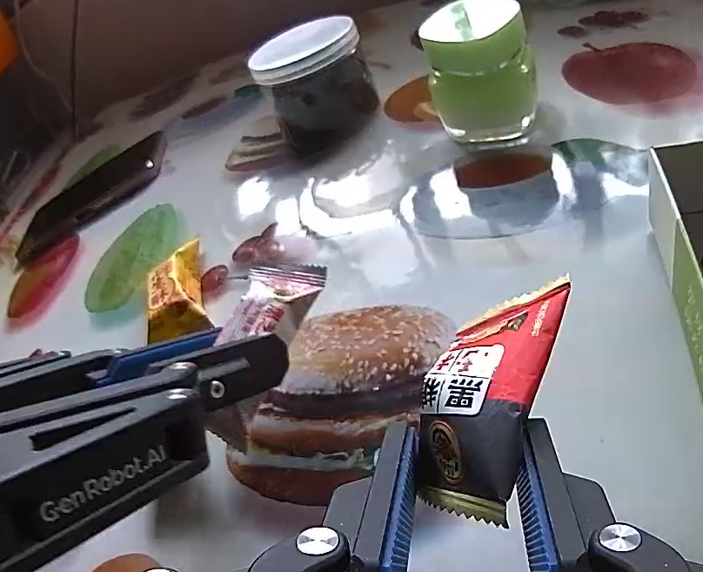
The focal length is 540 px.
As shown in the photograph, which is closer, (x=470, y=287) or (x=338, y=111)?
(x=470, y=287)

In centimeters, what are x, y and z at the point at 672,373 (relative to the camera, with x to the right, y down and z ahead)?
(10.0, 2.8, 14.5)

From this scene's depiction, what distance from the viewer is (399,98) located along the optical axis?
12.88 inches

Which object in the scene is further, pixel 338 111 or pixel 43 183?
pixel 43 183

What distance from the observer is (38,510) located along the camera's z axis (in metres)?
0.077

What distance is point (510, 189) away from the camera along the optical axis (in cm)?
23.2

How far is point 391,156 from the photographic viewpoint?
28.4 centimetres

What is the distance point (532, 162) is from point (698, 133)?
0.085m

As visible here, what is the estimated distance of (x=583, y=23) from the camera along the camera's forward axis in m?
0.325

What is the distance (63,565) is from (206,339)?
12.8 centimetres

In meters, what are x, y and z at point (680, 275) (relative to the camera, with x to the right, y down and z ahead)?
(0.102, -0.004, 0.144)

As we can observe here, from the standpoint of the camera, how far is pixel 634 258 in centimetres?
18.0

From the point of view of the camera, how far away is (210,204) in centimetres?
32.5

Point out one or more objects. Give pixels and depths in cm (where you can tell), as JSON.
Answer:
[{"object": "red-and-black packet", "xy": [498, 377], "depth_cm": 10.7}, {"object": "green-and-white box", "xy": [688, 298]}]

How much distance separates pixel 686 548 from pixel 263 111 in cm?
38.5

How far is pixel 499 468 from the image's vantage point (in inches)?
3.72

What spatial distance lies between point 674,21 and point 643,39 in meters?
0.041

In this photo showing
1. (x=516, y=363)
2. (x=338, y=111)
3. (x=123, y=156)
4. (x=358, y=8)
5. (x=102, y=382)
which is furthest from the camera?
(x=358, y=8)
